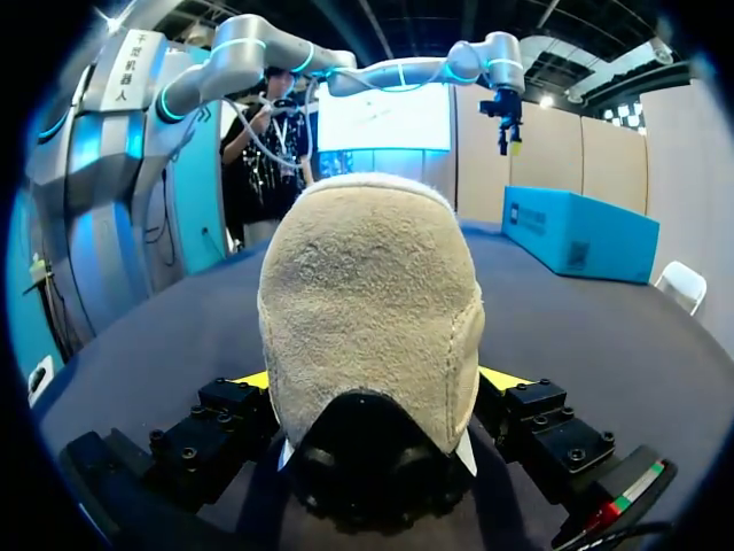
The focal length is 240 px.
Operator: From the spot at pixel [571, 254], how far is the shoe at [367, 299]? Answer in millimetres.
Robot: 415 mm
Operator: From the spot at pixel [213, 129], how far is the teal shoebox at [579, 229]? Answer in millimetres.
Robot: 3082 mm
Operator: From the spot at pixel [382, 94], how far is the spot at pixel [536, 309]? Answer in millimetres.
Robot: 1959 mm
Operator: From the spot at pixel [257, 279], how far is the spot at pixel [266, 224]? Answer in millimetres.
Robot: 765 mm
